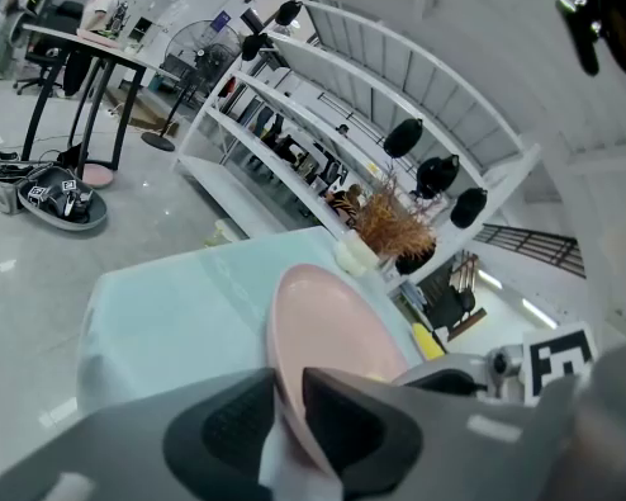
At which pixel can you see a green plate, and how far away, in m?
not in this picture
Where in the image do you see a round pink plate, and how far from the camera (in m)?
(337, 325), 0.24 m
